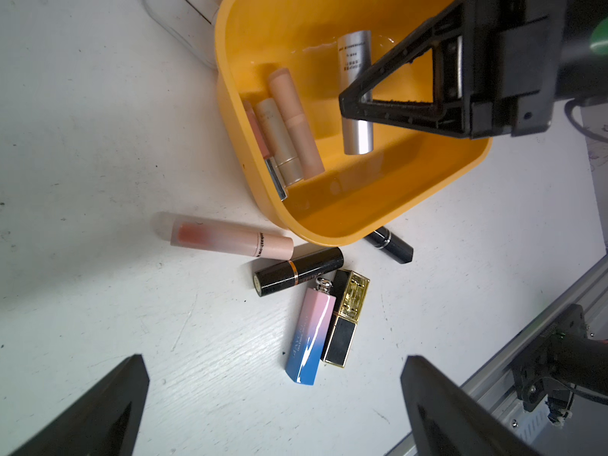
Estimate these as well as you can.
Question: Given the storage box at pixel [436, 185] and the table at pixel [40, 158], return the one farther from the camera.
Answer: The storage box

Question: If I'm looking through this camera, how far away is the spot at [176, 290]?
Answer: 179 mm

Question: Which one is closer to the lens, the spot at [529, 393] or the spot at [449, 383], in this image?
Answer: The spot at [449, 383]

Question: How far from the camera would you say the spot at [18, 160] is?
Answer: 139 mm

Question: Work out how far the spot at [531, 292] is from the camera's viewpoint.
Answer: 412 mm

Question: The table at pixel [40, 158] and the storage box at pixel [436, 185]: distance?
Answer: 274 mm

